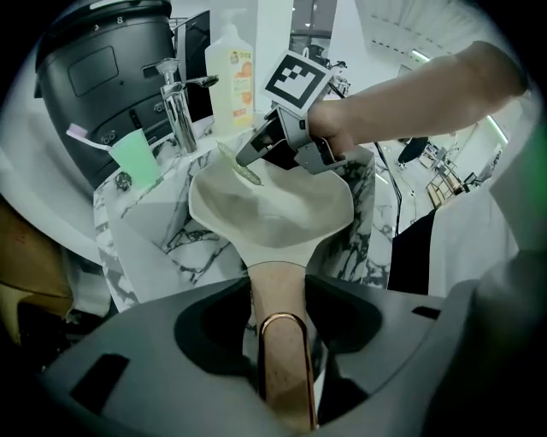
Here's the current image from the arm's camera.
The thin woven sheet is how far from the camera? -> I can't see the thin woven sheet here.
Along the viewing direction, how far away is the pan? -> Looks like 32.0 cm.
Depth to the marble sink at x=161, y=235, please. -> Roughly 24.1 cm.
